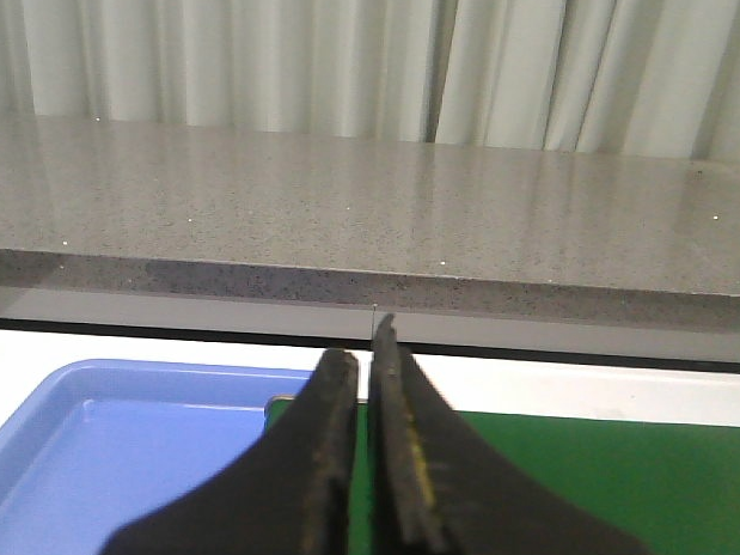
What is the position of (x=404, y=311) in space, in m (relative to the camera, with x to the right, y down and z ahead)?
(0.037, 0.036, 0.620)

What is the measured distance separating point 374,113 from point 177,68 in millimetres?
389

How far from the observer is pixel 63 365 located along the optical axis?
22.74 inches

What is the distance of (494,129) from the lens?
3.748ft

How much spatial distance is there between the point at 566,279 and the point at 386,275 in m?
0.190

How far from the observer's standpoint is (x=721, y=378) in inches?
24.76

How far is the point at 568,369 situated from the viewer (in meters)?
0.635

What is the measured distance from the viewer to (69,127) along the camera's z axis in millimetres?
1092

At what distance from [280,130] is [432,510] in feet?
3.755

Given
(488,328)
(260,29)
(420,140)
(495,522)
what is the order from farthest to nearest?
(420,140), (260,29), (488,328), (495,522)

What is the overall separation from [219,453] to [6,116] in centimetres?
99.6

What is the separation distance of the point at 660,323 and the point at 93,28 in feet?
3.503

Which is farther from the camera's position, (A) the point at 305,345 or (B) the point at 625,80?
(B) the point at 625,80

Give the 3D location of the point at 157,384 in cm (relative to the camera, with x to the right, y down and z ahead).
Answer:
(-19.0, 9.5, 53.0)

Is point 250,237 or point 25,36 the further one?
point 25,36

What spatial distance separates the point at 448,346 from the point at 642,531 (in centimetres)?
30.5

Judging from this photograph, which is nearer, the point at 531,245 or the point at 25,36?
the point at 531,245

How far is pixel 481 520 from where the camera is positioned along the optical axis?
64mm

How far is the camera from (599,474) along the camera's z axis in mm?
397

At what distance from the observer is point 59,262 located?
598mm

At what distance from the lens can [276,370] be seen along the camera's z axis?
54.1 centimetres

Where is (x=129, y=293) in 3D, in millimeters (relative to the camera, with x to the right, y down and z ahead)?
(-250, 16, 614)

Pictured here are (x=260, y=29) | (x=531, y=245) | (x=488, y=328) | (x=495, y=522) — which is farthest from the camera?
(x=260, y=29)
